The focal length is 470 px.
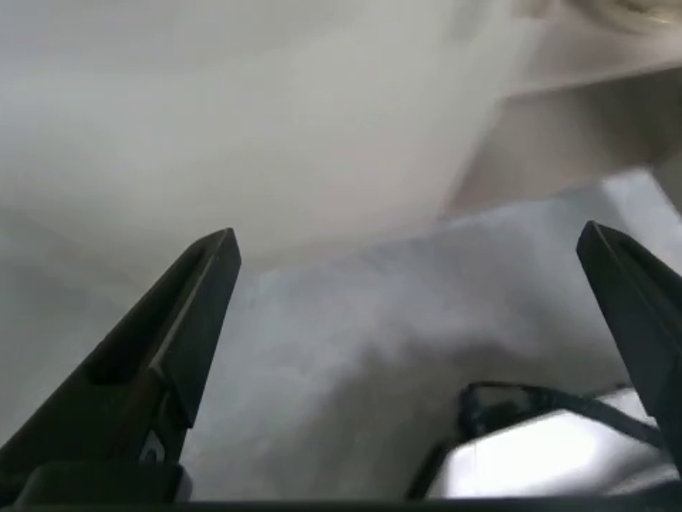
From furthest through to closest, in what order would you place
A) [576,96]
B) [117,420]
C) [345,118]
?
1. [576,96]
2. [345,118]
3. [117,420]

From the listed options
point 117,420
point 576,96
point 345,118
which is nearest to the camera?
point 117,420

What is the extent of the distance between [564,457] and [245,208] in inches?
16.53

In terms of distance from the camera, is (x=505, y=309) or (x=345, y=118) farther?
(x=505, y=309)

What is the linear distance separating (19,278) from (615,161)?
0.742 meters

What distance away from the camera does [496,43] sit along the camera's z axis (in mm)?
287

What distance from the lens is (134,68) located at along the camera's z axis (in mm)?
222

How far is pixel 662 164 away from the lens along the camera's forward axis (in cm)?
64.1

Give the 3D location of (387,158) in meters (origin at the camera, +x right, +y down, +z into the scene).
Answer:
(0.041, -0.085, 0.401)

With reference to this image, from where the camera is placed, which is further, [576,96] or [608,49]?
[576,96]

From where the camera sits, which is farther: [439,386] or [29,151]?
[439,386]

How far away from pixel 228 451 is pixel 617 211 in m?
0.753

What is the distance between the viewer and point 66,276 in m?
0.432

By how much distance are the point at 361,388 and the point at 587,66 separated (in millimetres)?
520

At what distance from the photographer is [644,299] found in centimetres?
9.6

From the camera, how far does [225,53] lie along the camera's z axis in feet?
0.750

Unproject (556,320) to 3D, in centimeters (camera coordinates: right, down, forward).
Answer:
(35.0, 10.5, 72.1)

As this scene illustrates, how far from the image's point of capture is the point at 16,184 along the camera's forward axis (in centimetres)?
28.2

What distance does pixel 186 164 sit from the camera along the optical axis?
316mm

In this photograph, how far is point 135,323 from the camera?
9.8 centimetres

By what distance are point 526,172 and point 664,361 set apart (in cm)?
62.0

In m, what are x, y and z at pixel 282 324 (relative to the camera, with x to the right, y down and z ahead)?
(-0.090, 0.107, 0.729)

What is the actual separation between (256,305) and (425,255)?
28.4cm
